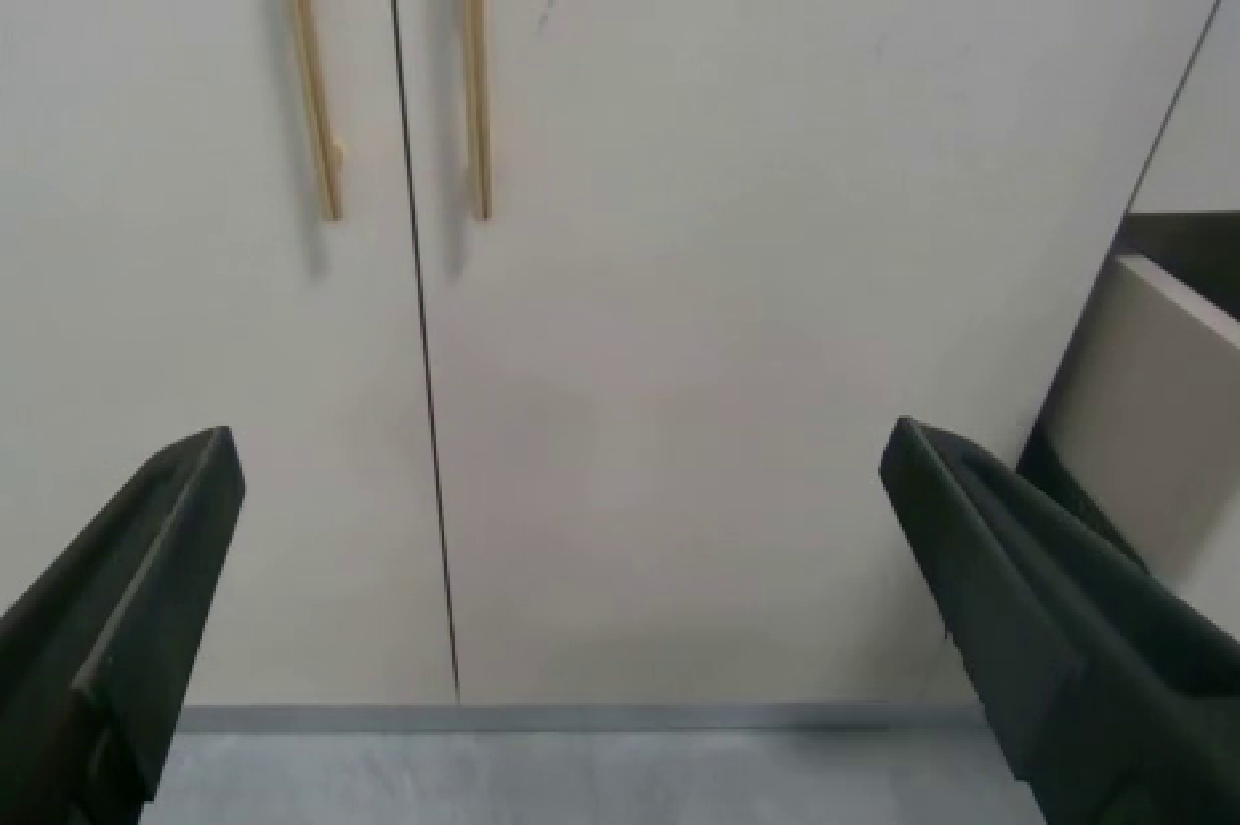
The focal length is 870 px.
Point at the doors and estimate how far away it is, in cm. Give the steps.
Location: (719, 397)
Endpoints: (432, 351), (1060, 351)
Apparent size = 1060 − 432 = 628 px
True size ≈ 40.0 cm
Depth = focal length × true size ÷ apparent size = 870 × 40.0 ÷ 628 = 55.4 cm
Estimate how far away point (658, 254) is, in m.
0.505
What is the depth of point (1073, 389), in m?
0.577
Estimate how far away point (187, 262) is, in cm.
50.3
